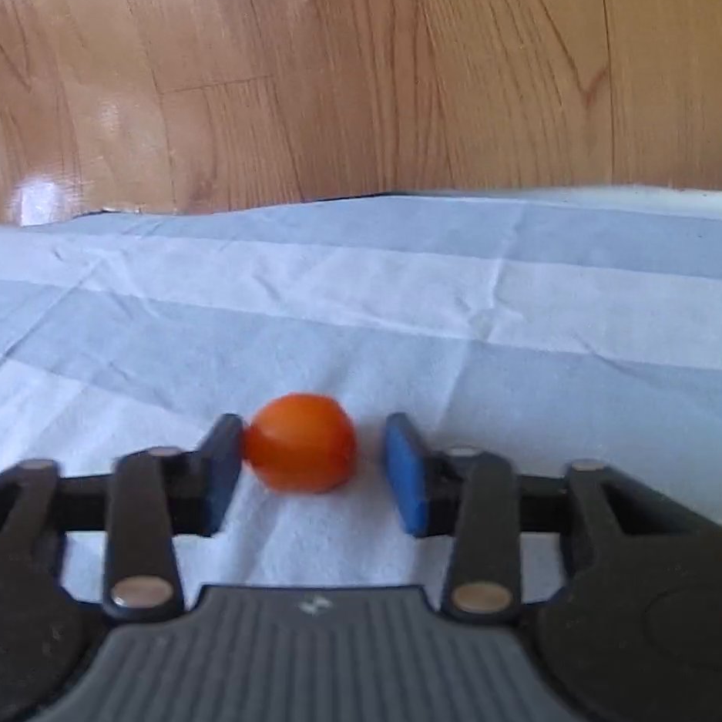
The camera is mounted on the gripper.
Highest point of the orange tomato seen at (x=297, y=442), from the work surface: 3.5 centimetres
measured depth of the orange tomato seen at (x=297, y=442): 13.5 centimetres
